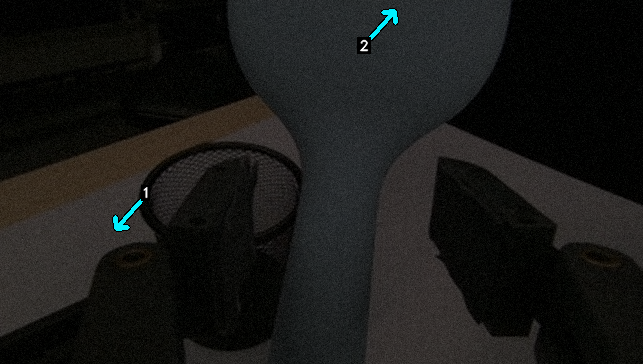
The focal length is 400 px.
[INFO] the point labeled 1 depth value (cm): 31.9
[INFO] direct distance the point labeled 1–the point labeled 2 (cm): 30.3
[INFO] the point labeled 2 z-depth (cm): 8.7
